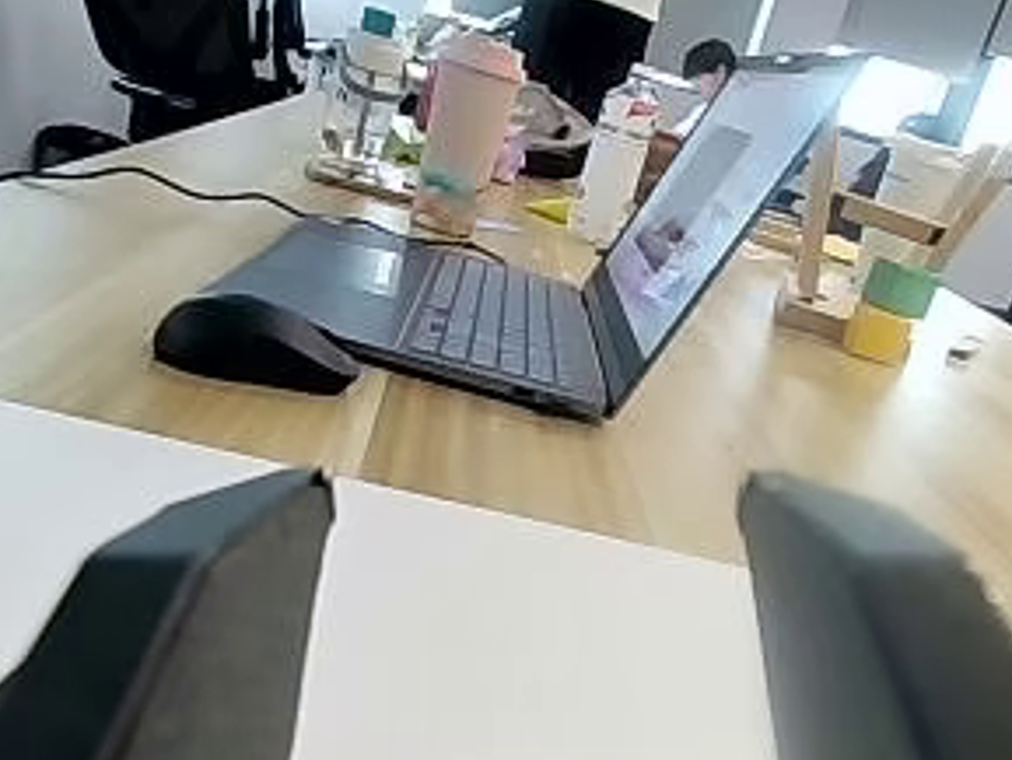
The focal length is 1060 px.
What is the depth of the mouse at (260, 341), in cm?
47.1
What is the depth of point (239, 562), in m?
0.08
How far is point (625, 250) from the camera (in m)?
0.77
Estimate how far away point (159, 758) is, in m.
0.06
